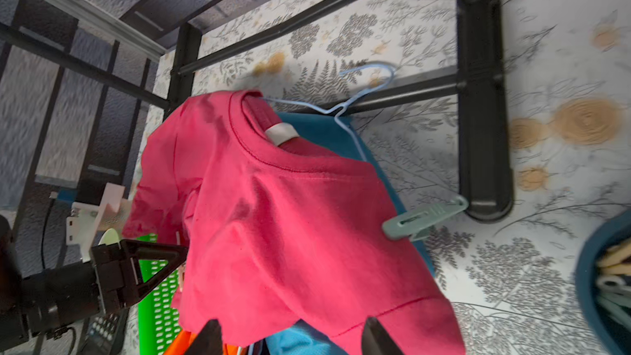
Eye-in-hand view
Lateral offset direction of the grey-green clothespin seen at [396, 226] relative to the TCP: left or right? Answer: right
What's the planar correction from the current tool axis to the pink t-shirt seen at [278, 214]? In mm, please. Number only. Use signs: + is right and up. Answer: (-10, -34)
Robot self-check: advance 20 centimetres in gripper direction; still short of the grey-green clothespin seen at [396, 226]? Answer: no
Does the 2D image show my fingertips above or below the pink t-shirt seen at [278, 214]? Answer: below
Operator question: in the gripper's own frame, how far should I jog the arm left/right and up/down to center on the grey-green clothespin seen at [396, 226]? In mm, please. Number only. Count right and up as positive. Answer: (69, -21)
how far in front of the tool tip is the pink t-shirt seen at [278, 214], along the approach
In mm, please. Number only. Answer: 119
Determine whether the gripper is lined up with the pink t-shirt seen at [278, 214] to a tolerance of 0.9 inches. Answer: no
